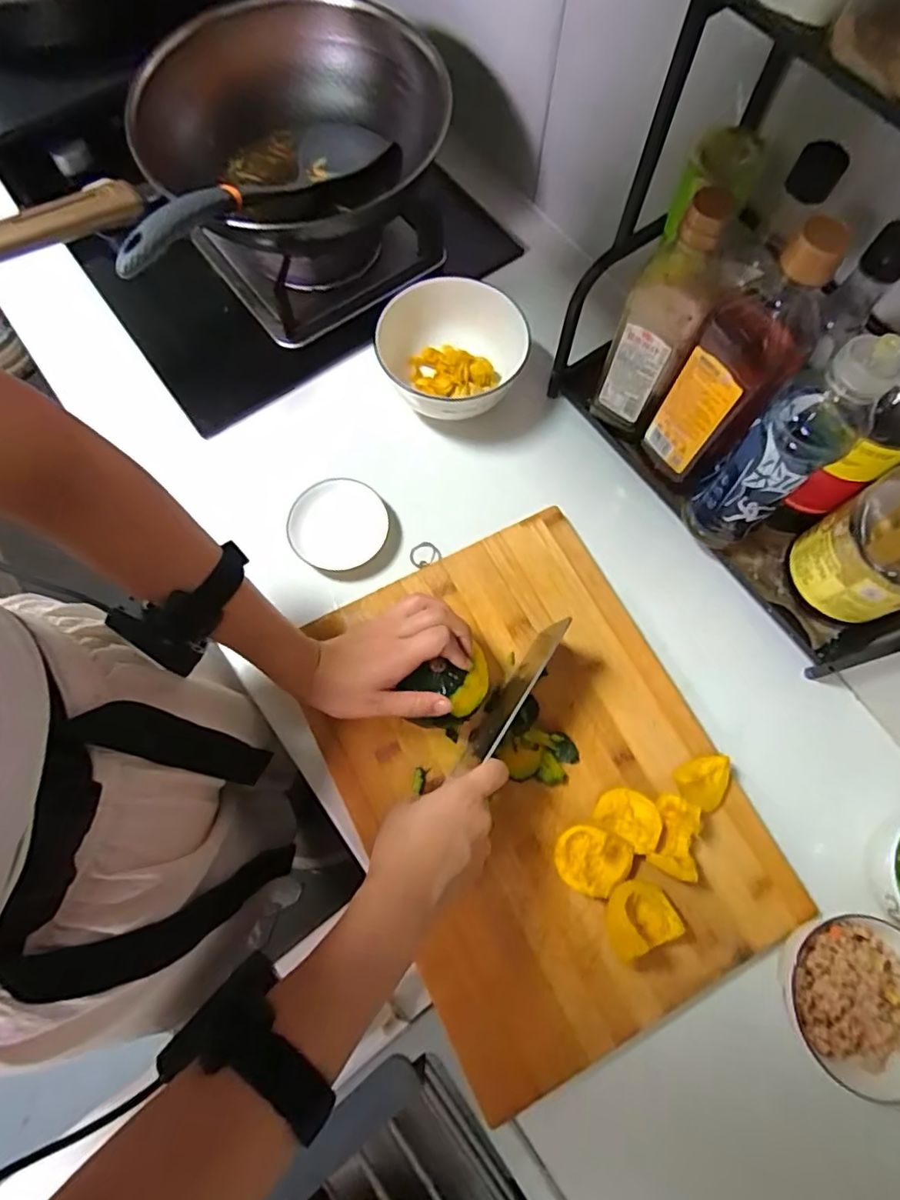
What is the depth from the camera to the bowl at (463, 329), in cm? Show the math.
Edges: (374, 349), (530, 349)
Real span parallel to the image plane ≈ 16.3 cm
Span in the image = 530 - 374 = 156 px
Focal length ≈ 580 px
Distance = focal length × real span / span in the image = 580 × 16.3 / 156 = 60.6 cm
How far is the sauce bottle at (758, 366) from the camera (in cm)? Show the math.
Edges: (848, 229), (652, 464)
Real span parallel to the image plane ≈ 25.1 cm
Span in the image = √((848 - 652)² + (464 - 229)²) = 306 px
Distance = focal length × real span / span in the image = 580 × 25.1 / 306 = 47.6 cm
